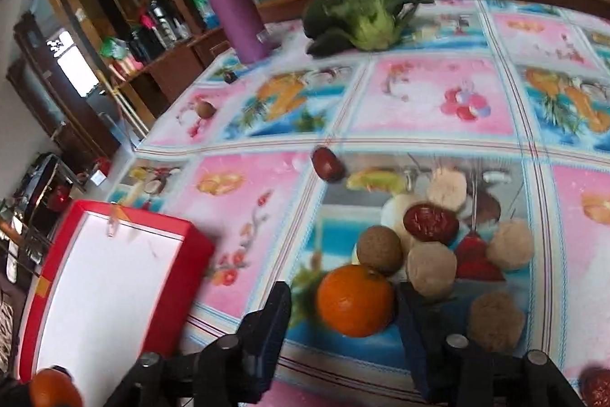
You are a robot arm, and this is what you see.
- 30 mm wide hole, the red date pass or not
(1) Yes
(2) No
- (1)
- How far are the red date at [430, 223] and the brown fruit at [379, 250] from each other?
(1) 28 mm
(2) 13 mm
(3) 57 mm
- (1)
